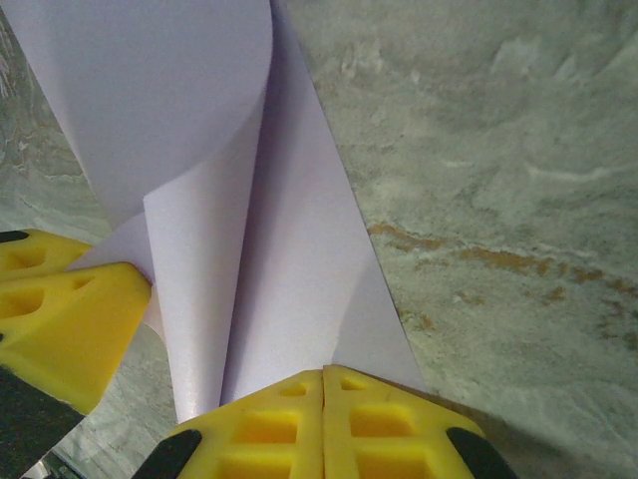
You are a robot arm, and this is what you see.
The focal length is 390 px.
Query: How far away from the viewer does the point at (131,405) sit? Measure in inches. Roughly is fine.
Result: 8 in
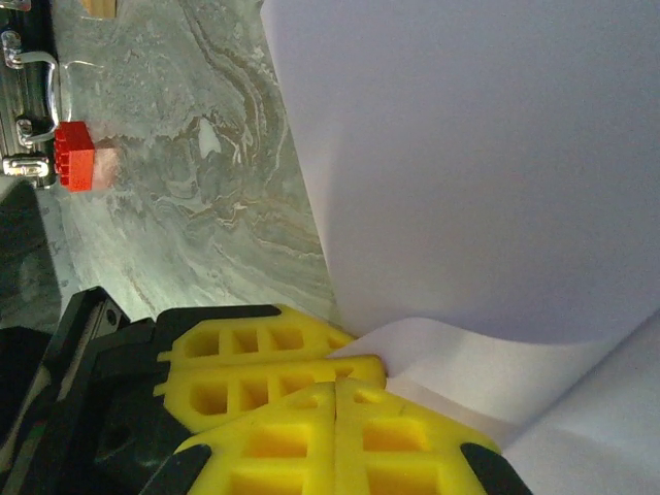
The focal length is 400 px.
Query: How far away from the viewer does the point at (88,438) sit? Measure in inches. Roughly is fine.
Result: 4 in
